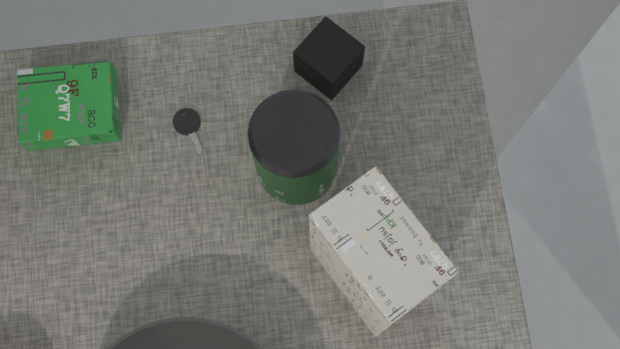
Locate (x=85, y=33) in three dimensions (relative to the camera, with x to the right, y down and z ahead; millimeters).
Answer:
(-395, -249, 1455)

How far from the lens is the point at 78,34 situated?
145.6 centimetres

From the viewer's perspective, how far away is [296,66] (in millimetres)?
768

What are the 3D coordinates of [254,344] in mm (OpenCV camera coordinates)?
(-45, 138, 671)

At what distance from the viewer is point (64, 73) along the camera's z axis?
0.756 metres

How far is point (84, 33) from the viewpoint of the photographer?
4.773 ft

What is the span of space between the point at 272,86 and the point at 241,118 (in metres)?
0.043

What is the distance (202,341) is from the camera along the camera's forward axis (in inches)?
27.45

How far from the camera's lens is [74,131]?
742 mm

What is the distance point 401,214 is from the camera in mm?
588

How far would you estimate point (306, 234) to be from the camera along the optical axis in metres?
0.746

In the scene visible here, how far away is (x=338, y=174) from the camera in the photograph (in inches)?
29.91

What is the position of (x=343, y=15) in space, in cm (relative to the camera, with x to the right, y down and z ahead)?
(3.3, -15.5, 79.9)
